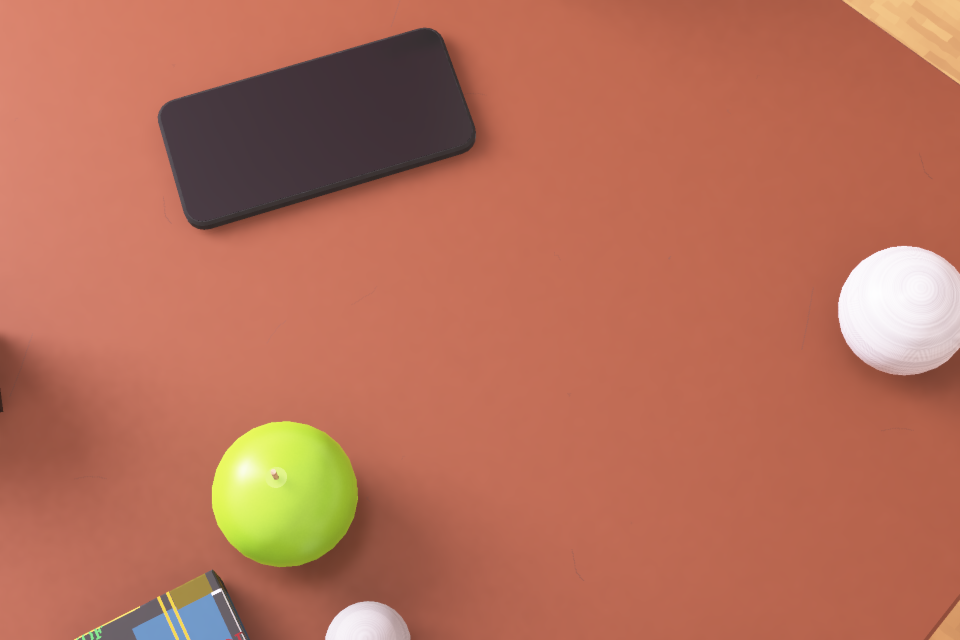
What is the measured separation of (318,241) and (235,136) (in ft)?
0.239

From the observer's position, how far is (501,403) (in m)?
0.778

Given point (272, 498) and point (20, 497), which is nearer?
point (272, 498)

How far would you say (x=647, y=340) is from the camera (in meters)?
0.789

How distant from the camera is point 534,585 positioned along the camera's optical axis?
0.747 meters

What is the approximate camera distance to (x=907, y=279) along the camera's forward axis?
28.80 inches

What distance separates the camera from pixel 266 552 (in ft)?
2.325

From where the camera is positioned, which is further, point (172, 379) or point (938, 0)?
point (938, 0)

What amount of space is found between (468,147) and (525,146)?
31mm

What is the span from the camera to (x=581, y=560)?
2.463 ft

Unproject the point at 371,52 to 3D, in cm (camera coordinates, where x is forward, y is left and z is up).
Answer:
(83.8, 5.8, 14.4)

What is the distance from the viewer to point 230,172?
2.671 ft

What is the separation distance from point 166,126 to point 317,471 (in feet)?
0.744

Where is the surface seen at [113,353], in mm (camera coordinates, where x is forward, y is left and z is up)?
(789, 186, -17)

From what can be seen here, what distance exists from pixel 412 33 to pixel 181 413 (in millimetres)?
239

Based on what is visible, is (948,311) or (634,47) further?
(634,47)

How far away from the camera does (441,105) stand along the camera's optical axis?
0.826m
